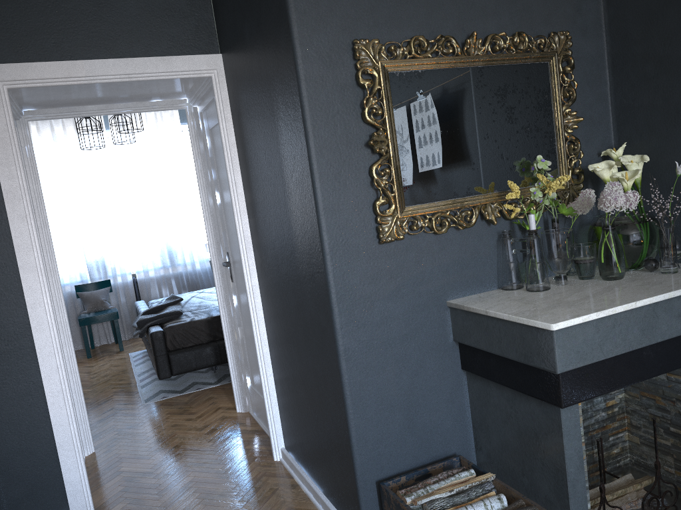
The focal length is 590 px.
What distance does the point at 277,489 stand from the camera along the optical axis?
10.0 ft

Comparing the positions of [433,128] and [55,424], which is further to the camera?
[55,424]

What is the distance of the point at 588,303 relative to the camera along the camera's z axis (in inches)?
82.0

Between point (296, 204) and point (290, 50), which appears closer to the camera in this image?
point (290, 50)

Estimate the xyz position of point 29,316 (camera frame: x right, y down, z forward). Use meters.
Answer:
(-1.50, 0.25, 2.84)

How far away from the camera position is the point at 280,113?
7.85 ft

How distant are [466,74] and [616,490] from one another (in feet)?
5.92

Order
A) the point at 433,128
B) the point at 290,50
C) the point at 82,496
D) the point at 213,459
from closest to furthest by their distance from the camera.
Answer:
the point at 290,50, the point at 433,128, the point at 82,496, the point at 213,459

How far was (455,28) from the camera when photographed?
238 centimetres

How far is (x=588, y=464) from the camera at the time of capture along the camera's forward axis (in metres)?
2.75

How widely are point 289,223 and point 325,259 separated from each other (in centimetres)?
39

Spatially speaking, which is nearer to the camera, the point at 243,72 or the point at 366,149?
the point at 366,149

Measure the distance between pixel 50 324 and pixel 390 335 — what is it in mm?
1707

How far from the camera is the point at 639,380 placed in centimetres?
208

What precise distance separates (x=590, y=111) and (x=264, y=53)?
1.48m

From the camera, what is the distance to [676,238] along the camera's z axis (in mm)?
2405

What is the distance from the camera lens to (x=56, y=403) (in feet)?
9.54

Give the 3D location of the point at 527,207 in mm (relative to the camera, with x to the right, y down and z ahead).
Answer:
(804, -246, 2543)

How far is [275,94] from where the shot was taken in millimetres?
2411

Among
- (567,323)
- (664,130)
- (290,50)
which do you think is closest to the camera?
(567,323)

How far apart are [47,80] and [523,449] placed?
269cm

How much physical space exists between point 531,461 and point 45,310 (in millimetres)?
2303

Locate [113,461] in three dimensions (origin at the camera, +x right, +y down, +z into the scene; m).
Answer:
(-1.43, 1.24, 3.70)
